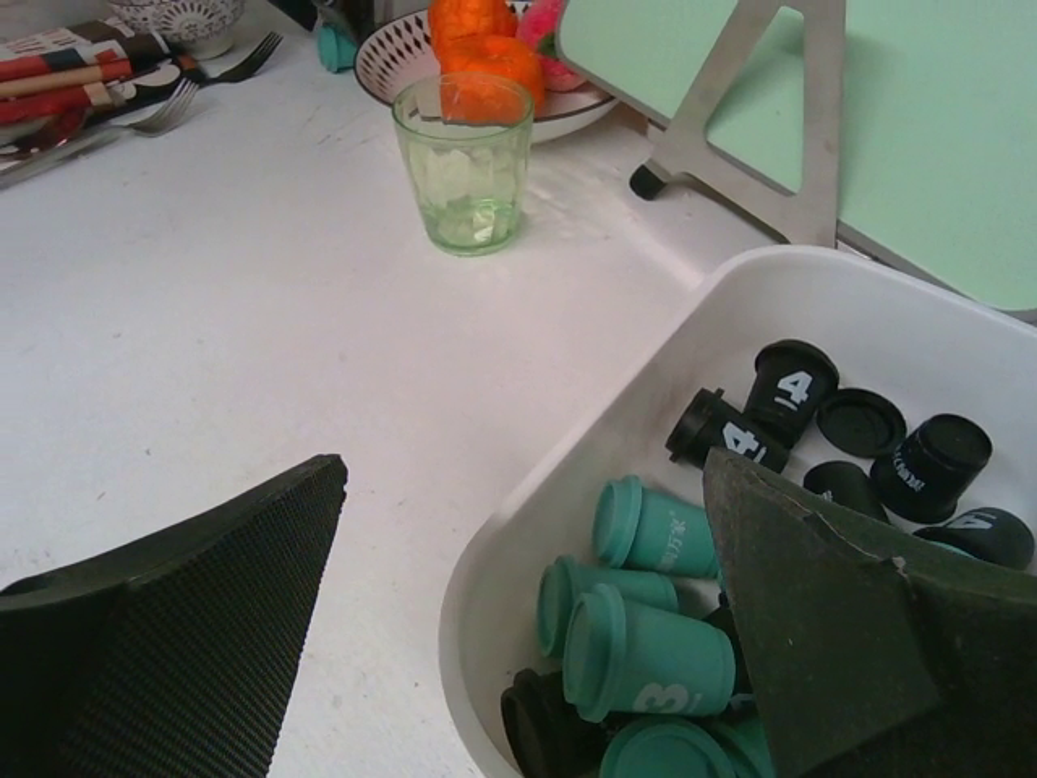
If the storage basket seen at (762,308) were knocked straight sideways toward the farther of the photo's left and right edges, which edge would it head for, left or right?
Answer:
Left
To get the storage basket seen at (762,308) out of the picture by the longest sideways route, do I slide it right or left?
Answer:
Left
